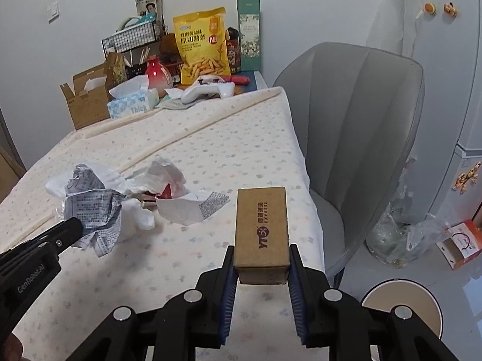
In this photo, the way the white game controller seen at (x=207, y=85) must go, left or right, to reach the white fridge seen at (x=438, y=175) is right.
To place the round bin seen at (x=389, y=294) at the white game controller seen at (x=207, y=85), the robot would have to move it horizontally to the left in the image.
the depth move for the white game controller seen at (x=207, y=85) to reach the small brown cardboard box seen at (x=261, y=238), relative to the camera, is closer
Against the round bin seen at (x=389, y=294), in depth from the camera, the white fridge seen at (x=438, y=175) is farther.
The round bin seen at (x=389, y=294) lies, in relation to the small brown cardboard box seen at (x=261, y=238), on the right side of it in the image.
The small brown cardboard box seen at (x=261, y=238) is the target; the vertical direction the white game controller seen at (x=207, y=85) needs to travel in the image is down.
Toward the white game controller seen at (x=207, y=85), the white fridge seen at (x=438, y=175) must move in the image in this vertical direction: up.
